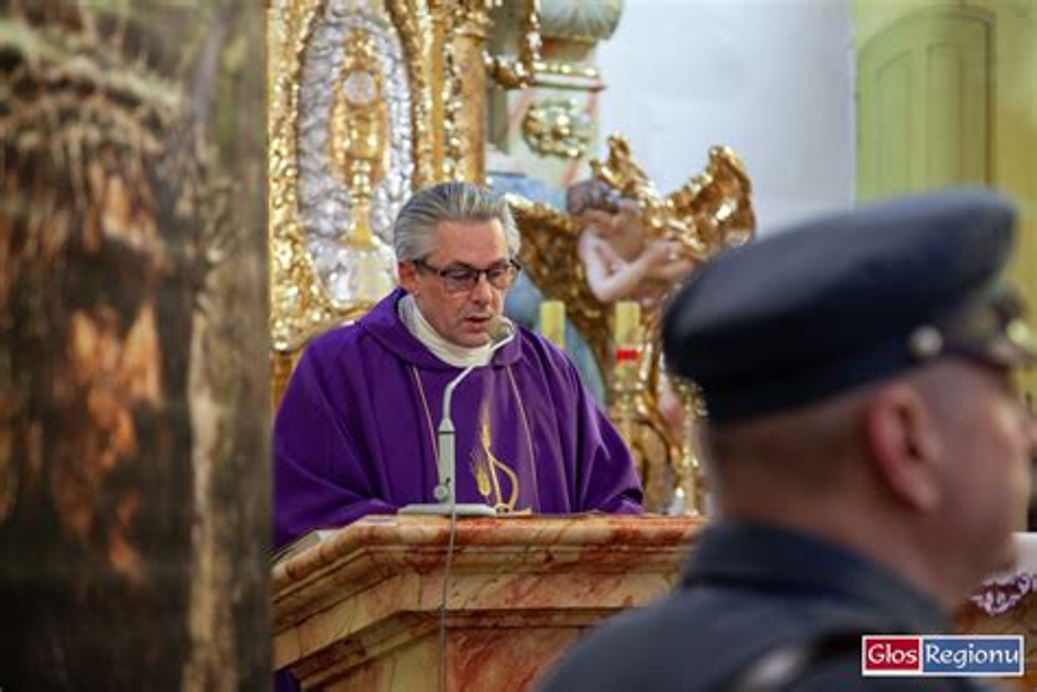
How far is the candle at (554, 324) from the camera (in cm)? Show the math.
Edge pixels: (560, 301), (560, 349)
Actual size: about 17.8 cm
Size in pixels = 349 - 301 = 48 px
Focal length: about 3560 px
Distance from the camera = focal length * actual size / size in pixels = 3560 * 17.8 / 48 = 1320.2 cm
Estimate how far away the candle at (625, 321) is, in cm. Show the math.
Edge pixels: (626, 300), (628, 347)
Actual size: about 18.8 cm
Size in pixels = sqrt((628 - 626)^2 + (347 - 300)^2) = 47 px
Distance from the camera = focal length * actual size / size in pixels = 3560 * 18.8 / 47 = 1424.0 cm
